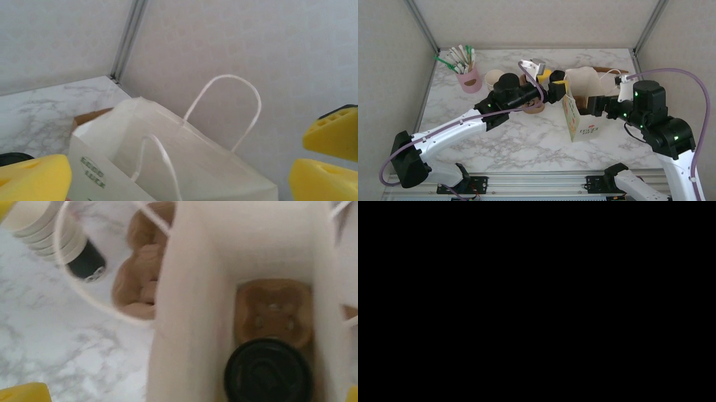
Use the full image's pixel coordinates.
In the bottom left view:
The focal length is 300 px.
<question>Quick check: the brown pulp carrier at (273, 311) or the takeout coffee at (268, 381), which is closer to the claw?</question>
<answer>the takeout coffee</answer>
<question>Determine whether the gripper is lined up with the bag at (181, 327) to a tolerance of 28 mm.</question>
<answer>no</answer>
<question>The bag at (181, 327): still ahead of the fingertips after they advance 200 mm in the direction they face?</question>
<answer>no</answer>
